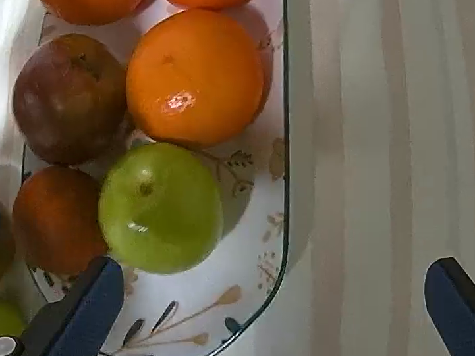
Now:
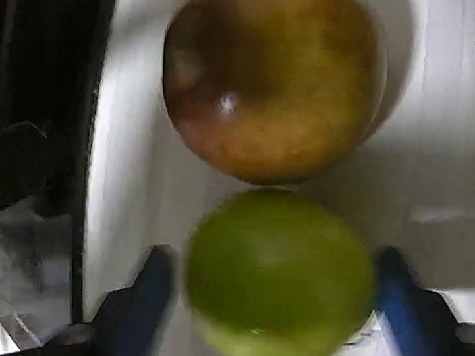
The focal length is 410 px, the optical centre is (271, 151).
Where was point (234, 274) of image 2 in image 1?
out of view
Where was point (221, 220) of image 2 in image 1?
out of view
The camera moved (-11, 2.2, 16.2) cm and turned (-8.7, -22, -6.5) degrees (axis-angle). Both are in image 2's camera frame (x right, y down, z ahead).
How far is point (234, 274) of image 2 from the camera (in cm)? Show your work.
In image 1: out of view, so can't triangulate
Depth by eye ≈ 9.8 cm
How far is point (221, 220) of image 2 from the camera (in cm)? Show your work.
In image 1: out of view, so can't triangulate
Depth by eye ≈ 10.9 cm
